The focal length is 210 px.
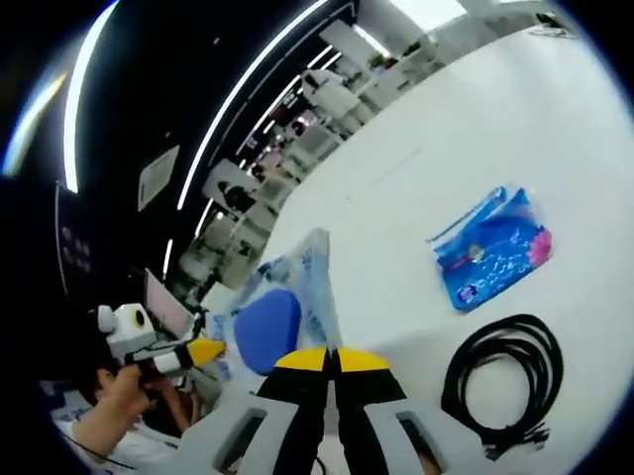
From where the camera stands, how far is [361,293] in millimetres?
302

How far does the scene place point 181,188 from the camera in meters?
3.735

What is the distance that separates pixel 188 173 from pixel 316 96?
3180 millimetres

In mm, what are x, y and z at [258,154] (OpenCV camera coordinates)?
(-1193, -1594, 3194)

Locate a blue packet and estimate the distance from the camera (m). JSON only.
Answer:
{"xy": [490, 249], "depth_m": 0.166}

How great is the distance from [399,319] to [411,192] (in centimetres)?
22.3

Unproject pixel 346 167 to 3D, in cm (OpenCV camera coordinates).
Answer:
(6.4, -28.3, 69.9)

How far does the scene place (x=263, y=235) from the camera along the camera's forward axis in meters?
3.906

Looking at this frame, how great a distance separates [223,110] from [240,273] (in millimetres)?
3441

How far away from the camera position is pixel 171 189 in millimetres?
3402

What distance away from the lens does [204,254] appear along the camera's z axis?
4459 millimetres

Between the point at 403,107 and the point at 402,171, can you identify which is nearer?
the point at 402,171

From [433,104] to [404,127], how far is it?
128 millimetres

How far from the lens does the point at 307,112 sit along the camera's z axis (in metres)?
2.674

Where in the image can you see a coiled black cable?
[452,381]

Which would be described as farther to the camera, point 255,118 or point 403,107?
point 255,118

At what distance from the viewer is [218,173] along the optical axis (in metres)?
4.336

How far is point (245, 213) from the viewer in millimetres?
3307

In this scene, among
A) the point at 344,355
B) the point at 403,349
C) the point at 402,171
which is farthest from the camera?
the point at 402,171
